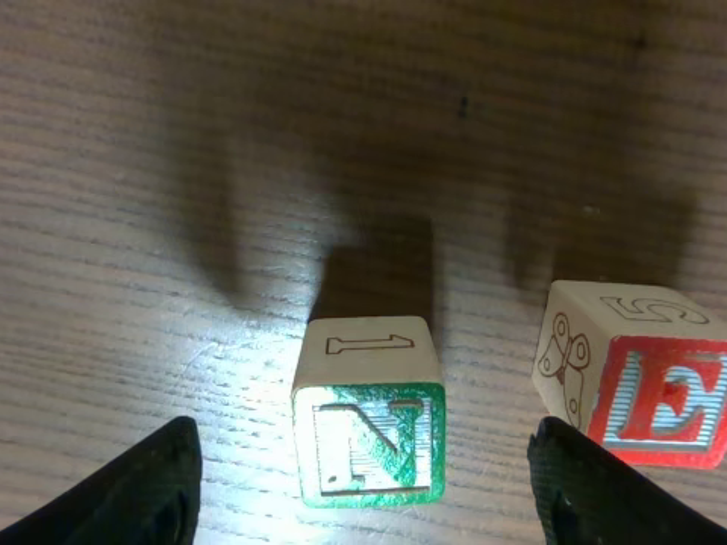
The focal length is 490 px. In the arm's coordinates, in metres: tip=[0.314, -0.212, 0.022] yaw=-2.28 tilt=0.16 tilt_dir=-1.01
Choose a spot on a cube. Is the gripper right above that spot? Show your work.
Cube: at (645, 365)
Where the gripper would land: (355, 442)
Error right in the image ≈ 0.055 m
Error up in the image ≈ 0.017 m
Image right, in the arm's axes = (cos(yaw), sin(yaw)) = (cos(-2.28), sin(-2.28)) = (-0.651, -0.759)
Image up, in the arm's axes = (-sin(yaw), cos(yaw)) = (0.759, -0.651)
Move = error right × image right + error up × image up = 0.055 × (-0.651, -0.759) + 0.017 × (0.759, -0.651) = (-0.023, -0.053) m
New position = tip + move = (0.314, -0.212) + (-0.023, -0.053) = (0.291, -0.265) m
Distance to move = √((-0.023)² + (-0.053)²) = 0.058 m
Lined up (within 0.02 m)? 0.058 ≥ 0.02, so no
